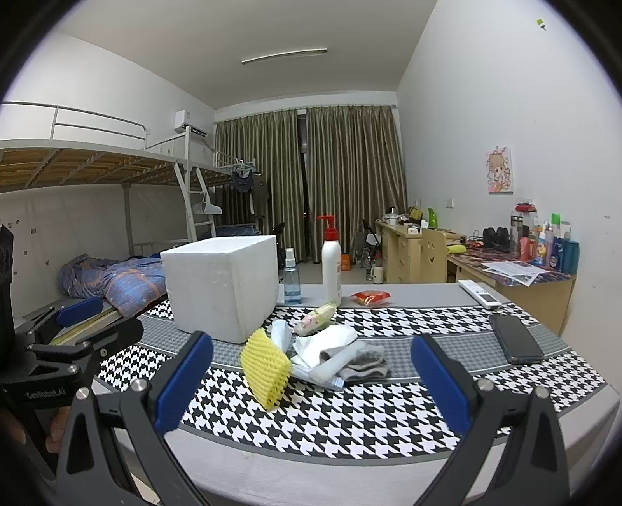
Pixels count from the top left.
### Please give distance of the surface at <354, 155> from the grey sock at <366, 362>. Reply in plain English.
~395.4 centimetres

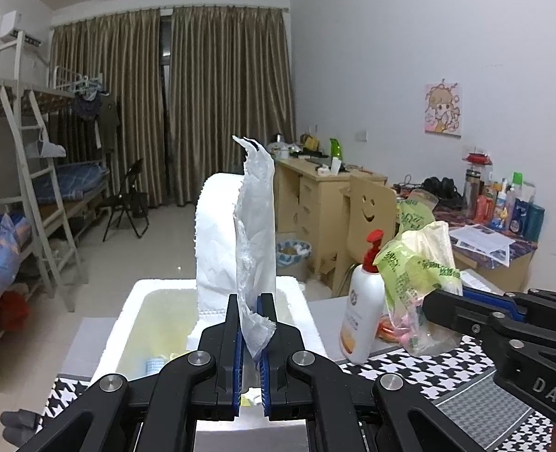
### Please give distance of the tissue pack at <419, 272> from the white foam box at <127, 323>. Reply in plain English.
~23.1 centimetres

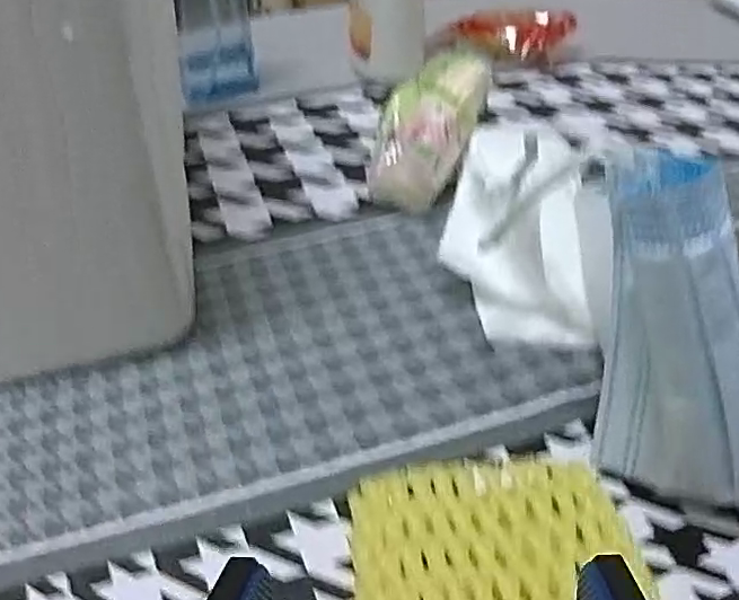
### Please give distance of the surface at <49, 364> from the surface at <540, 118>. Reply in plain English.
~25.9 centimetres

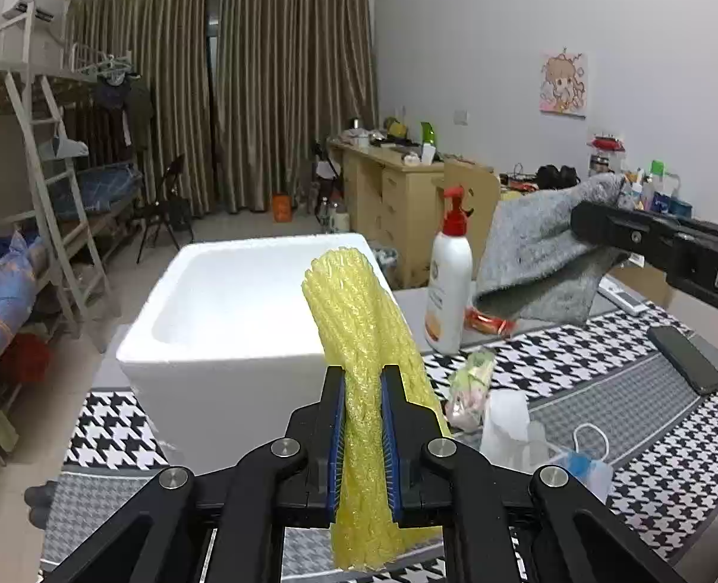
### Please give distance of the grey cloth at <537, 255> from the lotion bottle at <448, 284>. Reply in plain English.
~23.5 centimetres

